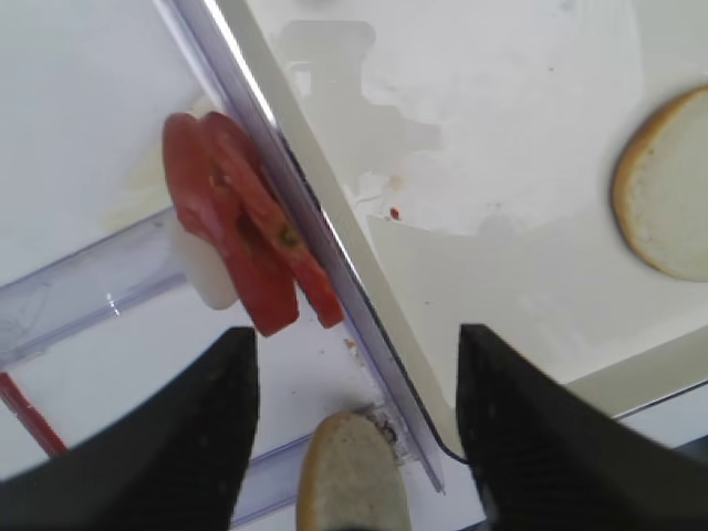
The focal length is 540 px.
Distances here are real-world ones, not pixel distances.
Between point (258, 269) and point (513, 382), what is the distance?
0.391 feet

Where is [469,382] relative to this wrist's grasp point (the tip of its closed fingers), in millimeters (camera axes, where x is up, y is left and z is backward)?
(-1, -22, 13)

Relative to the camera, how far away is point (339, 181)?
0.242 meters

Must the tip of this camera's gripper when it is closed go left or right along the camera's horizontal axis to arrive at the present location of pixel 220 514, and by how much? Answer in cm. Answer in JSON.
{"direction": "left", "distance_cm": 2.4}

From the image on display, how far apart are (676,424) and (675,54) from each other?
0.195 meters

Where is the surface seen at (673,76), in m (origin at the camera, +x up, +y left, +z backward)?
(0.069, -0.135, -0.233)

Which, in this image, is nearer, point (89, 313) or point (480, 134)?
point (480, 134)

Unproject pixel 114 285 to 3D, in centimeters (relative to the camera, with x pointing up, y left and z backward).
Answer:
(-2.2, 11.2, -25.4)

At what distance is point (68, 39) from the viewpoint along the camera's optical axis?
0.217m

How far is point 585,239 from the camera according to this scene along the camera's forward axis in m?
0.256

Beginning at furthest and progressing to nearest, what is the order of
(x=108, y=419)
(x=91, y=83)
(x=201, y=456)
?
(x=108, y=419) > (x=91, y=83) > (x=201, y=456)

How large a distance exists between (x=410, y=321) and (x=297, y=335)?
0.186ft

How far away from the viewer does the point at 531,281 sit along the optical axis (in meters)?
0.263

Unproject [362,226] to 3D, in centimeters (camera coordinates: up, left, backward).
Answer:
(0.6, -0.3, -25.0)

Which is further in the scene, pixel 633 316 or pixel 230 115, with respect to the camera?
pixel 633 316

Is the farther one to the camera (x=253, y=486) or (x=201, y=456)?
(x=253, y=486)

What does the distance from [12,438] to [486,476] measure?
0.902ft

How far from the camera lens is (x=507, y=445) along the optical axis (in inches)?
3.50

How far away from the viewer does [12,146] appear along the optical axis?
0.756ft

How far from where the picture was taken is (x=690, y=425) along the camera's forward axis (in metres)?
0.299

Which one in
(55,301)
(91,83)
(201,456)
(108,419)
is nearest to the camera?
(201,456)

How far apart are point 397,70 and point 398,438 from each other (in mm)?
186

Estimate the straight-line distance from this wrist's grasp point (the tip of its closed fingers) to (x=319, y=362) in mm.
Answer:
158

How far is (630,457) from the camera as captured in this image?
0.067m

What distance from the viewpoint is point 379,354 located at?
0.900 ft

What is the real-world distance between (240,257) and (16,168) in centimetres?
11.9

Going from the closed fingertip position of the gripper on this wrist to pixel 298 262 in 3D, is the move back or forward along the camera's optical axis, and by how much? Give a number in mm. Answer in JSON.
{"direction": "forward", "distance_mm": 72}
